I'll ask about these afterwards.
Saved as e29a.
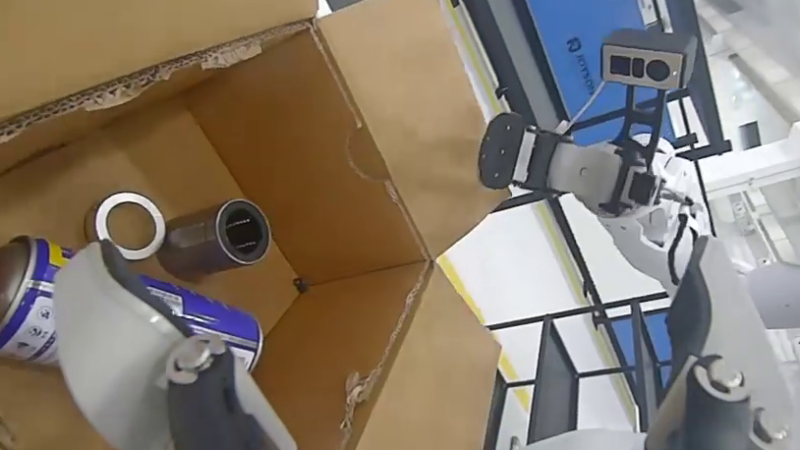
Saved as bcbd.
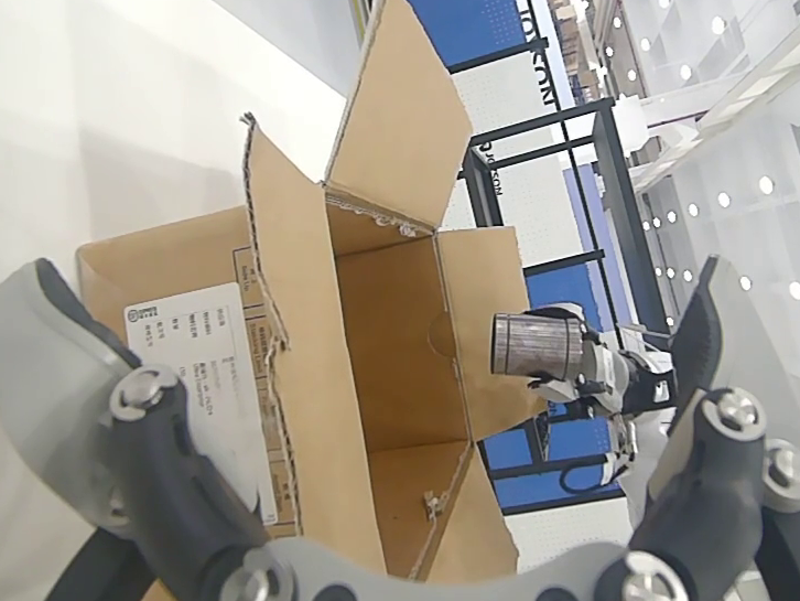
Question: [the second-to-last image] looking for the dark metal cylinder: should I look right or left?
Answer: left

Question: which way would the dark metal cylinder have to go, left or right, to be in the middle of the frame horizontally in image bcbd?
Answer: left

